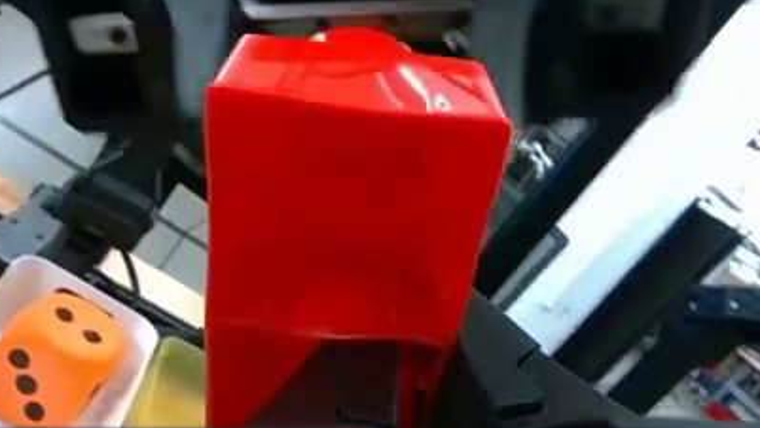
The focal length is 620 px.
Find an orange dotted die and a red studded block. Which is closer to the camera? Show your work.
Orange dotted die: at (55, 356), depth ≈ 45.9 cm
Red studded block: at (359, 129), depth ≈ 6.2 cm
Depths: 6.2 < 45.9
Closer: red studded block
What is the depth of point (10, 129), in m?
2.791
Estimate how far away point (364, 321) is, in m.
0.074
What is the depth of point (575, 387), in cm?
6.5
